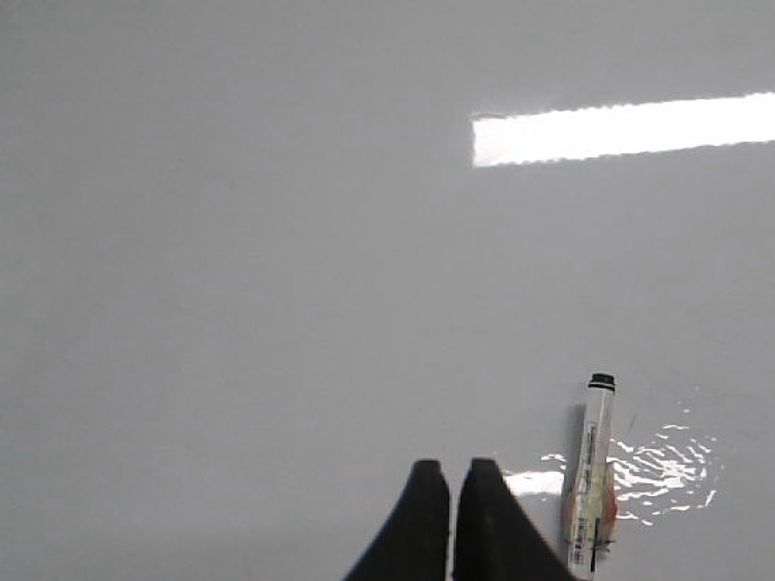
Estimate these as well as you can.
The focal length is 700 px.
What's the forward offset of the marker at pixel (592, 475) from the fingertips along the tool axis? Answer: 23.2 cm
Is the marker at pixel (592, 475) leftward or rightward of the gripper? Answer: right
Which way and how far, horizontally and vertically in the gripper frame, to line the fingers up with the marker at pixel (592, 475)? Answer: right 8.0 cm; down 14.8 cm
